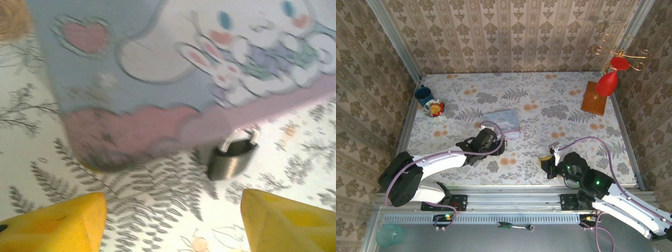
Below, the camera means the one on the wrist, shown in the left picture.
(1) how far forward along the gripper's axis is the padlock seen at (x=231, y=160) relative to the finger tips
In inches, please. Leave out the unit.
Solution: 1.7
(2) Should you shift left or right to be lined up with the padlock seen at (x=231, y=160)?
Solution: right
